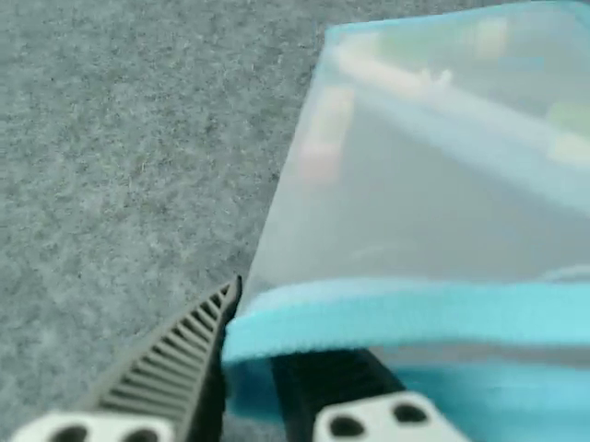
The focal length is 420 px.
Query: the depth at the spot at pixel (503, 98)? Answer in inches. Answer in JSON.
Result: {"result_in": 7.5}
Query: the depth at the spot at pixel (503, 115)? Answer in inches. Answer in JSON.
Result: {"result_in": 7.4}
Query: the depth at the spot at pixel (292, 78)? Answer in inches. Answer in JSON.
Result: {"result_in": 9.7}
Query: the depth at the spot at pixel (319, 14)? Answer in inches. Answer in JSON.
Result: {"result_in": 10.5}
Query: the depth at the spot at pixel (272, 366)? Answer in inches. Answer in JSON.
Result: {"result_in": 3.6}
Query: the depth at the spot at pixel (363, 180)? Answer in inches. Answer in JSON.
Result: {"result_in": 7.0}
